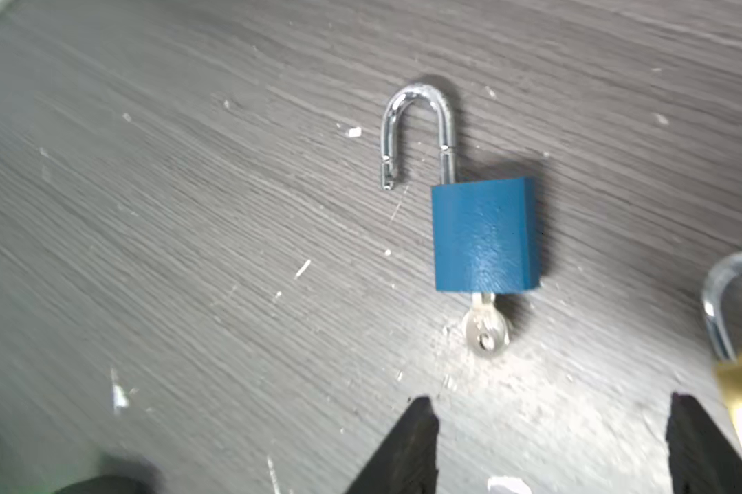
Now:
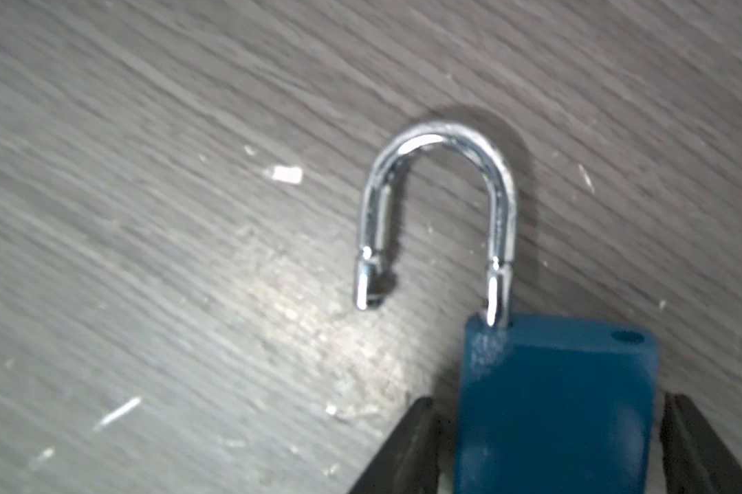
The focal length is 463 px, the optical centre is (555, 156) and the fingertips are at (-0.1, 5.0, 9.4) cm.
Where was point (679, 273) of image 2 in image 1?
[553, 133]
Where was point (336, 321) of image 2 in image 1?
[385, 203]
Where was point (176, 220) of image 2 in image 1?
[315, 167]
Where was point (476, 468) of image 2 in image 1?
[441, 262]
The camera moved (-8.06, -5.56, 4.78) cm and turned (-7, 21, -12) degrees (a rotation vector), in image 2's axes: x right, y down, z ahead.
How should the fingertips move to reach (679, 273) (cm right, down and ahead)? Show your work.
In image 1: (553, 133)
Lens distortion: small
Corrected for the turn = (553, 133) rotated by (7, -21, 12) degrees = (387, 53)
Parallax in x = 387 − 679 = -292 px
Pixels from centre = 387 − 555 = -168 px
Depth = (focal length × move right − pixels from centre × move ahead) ÷ parallax = (463 × (-8.06) − (-168) × 4.78) ÷ (-292) = (-3731.78 − (-803.04)) ÷ (-292) = -2928.74 ÷ (-292) = 10.0 cm
Right of the camera = (x − centre x) × depth ÷ focal length = (679 − 555) × 10.0 ÷ 463 = 2.7 cm
Down from the camera = (y − centre y) × depth ÷ focal length = (273 − 156) × 10.0 ÷ 463 = 2.5 cm
From the fingertips = (right, down, depth) − fingertips = (2.7, 2.5, 10.0) − (-0.1, 5.0, 9.4) = (2.8, -2.5, 0.6) cm
Would the fingertips close on that exact spot? no
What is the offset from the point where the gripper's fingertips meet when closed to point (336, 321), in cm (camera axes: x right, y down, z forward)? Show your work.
In image 1: (385, 203)
Lens distortion: small
Corrected for the turn = (385, 203) rotated by (7, -21, 12) degrees = (150, 84)
Parallax in y = 84 − 321 = -237 px
Pixels from centre = 84 − 156 = -72 px
Depth = (focal length × move down − pixels from centre × move ahead) ÷ parallax = (463 × (-5.56) − (-72) × 4.78) ÷ (-237) = (-2574.28 − (-344.16)) ÷ (-237) = -2230.12 ÷ (-237) = 9.4 cm
Right of the camera ≈ -4.4 cm
Down from the camera ≈ 3.2 cm
From the fingertips = (right, down, depth) − fingertips = (-4.4, 3.2, 9.4) − (-0.1, 5.0, 9.4) = (-4.3, -1.8, 0.0) cm
Would the fingertips close on that exact spot? maybe
